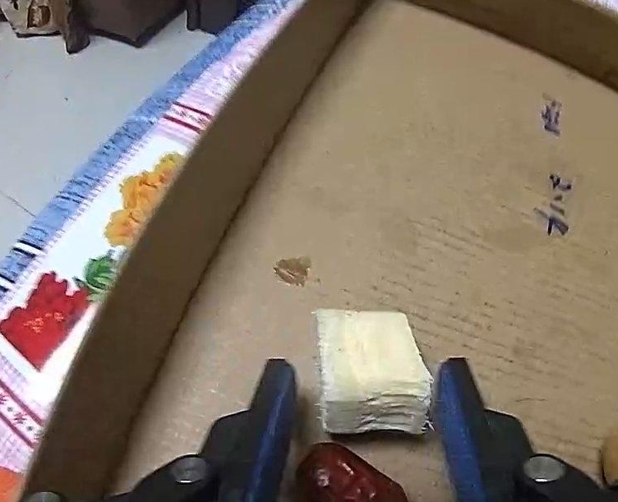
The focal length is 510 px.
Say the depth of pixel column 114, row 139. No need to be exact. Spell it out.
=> nineteen centimetres
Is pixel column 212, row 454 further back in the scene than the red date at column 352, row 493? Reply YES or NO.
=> NO
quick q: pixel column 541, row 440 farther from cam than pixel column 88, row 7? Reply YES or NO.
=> NO
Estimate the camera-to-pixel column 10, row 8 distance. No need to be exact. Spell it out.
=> one hundred thirty-one centimetres
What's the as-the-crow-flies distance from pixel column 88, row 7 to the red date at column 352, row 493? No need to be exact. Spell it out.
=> one hundred fifty-one centimetres
